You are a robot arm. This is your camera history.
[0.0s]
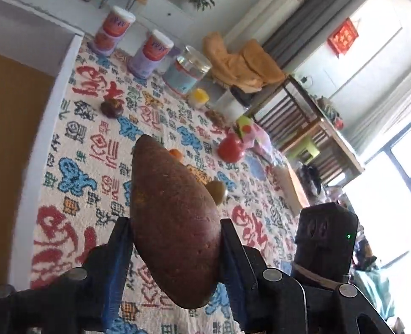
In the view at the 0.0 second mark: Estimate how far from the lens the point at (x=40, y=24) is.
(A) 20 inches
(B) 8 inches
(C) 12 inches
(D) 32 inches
(C) 12 inches
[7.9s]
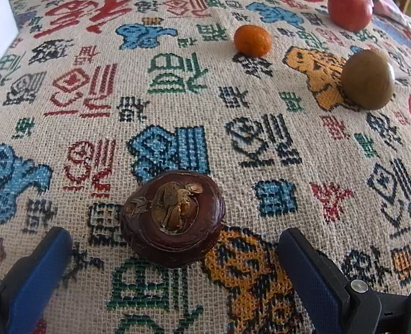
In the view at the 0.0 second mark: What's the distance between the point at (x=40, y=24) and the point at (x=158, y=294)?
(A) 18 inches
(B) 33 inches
(A) 18 inches
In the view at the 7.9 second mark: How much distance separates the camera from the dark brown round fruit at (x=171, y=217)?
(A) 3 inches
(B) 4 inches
(B) 4 inches
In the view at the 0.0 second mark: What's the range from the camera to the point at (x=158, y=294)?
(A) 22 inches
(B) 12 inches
(B) 12 inches
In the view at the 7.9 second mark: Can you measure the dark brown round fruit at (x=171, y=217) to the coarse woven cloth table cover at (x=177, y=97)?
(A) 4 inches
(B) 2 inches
(A) 4 inches
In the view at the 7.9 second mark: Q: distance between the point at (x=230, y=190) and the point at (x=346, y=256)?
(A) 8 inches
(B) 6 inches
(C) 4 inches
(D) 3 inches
(D) 3 inches
